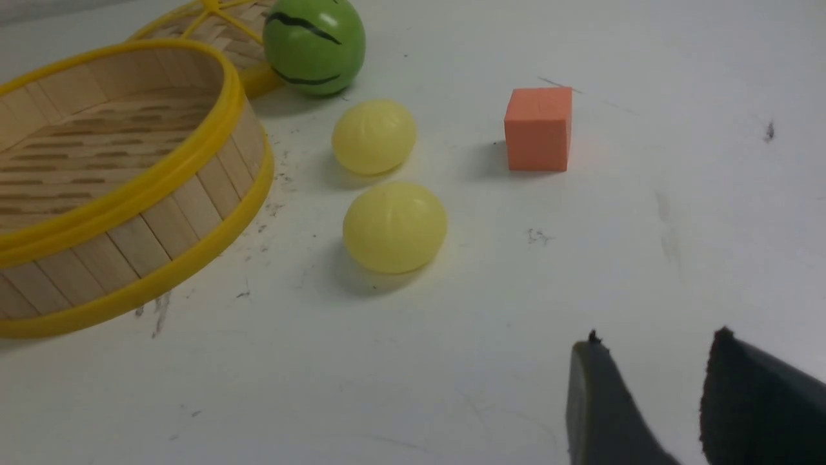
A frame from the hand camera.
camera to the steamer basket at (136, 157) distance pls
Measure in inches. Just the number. 15.2
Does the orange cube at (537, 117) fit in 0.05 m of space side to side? Yes.
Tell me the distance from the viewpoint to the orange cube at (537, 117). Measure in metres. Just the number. 0.318
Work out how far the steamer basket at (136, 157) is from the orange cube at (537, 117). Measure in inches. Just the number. 10.2
